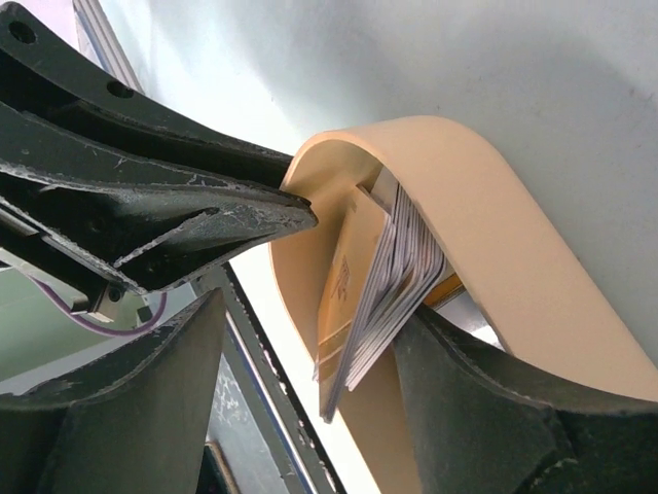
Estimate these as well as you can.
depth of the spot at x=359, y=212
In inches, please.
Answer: 6.2 inches
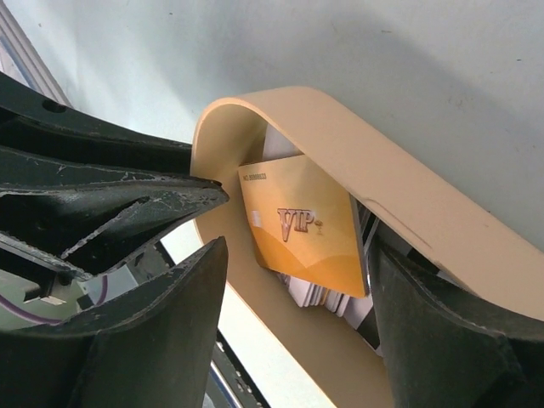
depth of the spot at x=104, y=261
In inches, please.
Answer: 7.4 inches
